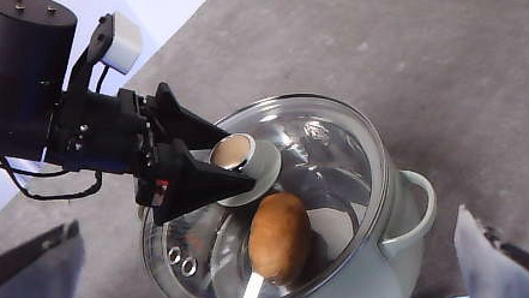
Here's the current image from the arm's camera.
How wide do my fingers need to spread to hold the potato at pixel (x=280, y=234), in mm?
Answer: 56 mm
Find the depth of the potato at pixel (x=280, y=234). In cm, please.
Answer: 48.3 cm
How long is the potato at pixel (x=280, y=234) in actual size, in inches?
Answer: 3.4 in
